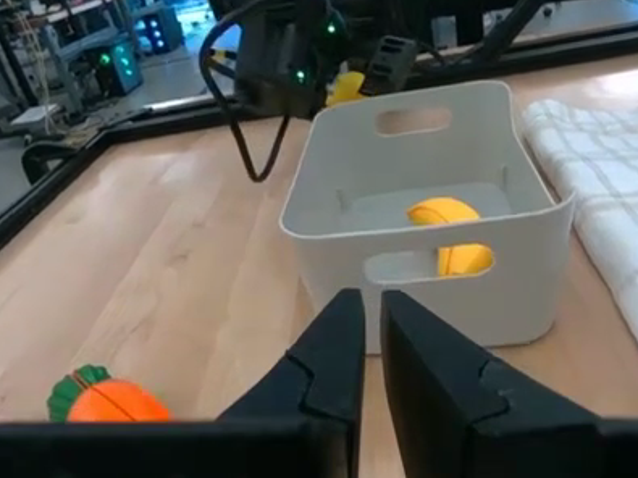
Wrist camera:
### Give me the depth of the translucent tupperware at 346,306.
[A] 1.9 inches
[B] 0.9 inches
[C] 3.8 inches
C

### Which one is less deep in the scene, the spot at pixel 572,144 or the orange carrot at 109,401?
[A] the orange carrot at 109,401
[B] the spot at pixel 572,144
A

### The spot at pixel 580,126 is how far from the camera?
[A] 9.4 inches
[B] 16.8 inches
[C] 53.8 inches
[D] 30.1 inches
B

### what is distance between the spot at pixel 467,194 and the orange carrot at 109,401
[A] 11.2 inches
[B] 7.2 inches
A

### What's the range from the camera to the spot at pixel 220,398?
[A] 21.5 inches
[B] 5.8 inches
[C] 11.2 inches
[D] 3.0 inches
C

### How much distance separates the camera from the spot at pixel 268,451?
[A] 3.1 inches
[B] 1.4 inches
B

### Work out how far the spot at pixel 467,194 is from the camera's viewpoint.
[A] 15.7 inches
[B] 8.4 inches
A

